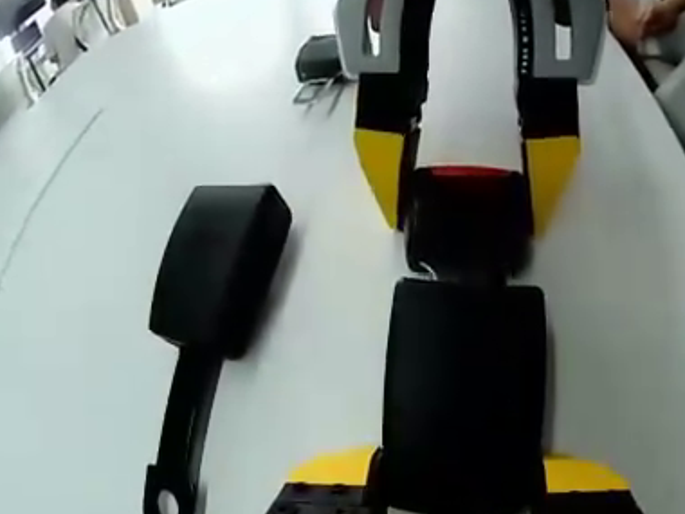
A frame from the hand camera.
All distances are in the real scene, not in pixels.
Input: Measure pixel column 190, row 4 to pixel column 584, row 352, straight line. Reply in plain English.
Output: The distance separating pixel column 190, row 4 and pixel column 584, row 352 is roughly 0.839 meters.
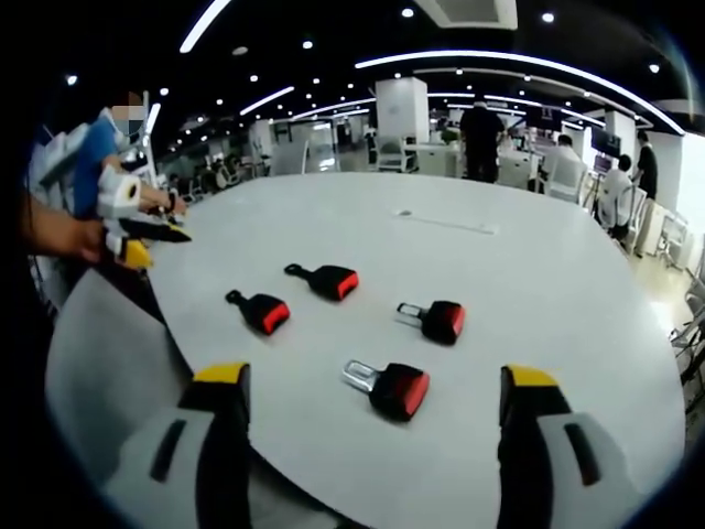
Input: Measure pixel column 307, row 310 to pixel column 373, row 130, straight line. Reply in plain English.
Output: The distance separating pixel column 307, row 310 and pixel column 373, row 130 is roughly 5.870 meters.
